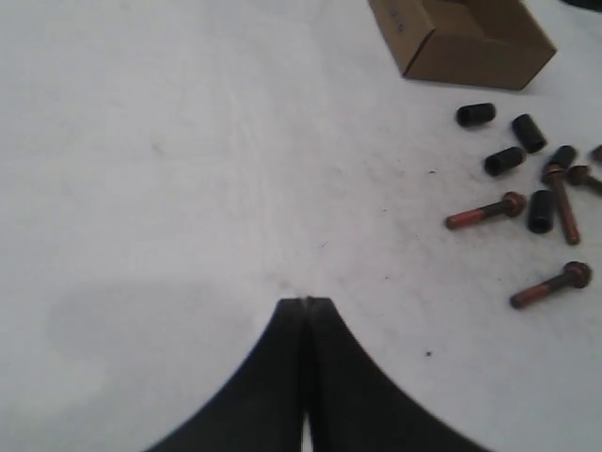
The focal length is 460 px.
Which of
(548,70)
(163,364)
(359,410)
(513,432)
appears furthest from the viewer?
(548,70)

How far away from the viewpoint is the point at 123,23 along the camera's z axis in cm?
37.0

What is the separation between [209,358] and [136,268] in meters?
0.063

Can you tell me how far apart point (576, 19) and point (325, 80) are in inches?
18.43

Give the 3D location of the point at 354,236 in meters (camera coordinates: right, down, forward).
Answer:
(0.035, 0.021, 0.313)

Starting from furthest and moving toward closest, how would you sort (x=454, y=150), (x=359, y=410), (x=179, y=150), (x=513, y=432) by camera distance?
(x=454, y=150), (x=179, y=150), (x=513, y=432), (x=359, y=410)

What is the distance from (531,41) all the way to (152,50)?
37.2 centimetres

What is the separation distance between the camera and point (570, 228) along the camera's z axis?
1.242ft

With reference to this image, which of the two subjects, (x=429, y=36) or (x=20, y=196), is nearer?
(x=20, y=196)

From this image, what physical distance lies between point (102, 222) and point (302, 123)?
0.167 m

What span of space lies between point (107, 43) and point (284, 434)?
1.162ft

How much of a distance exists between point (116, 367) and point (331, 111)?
249mm

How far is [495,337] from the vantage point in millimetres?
301

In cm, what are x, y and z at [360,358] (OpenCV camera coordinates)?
(1.1, 2.9, 8.7)

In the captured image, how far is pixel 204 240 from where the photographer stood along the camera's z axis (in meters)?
0.278

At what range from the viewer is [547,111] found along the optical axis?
0.487 meters

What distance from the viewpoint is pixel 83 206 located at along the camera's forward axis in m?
0.267

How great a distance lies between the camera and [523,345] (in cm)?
30.5

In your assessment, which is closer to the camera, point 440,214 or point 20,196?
point 20,196

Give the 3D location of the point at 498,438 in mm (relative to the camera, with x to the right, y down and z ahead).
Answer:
(110, 130, 262)

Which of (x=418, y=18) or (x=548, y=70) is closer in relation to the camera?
(x=418, y=18)

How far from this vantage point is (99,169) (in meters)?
0.284

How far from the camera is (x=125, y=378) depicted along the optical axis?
222 millimetres
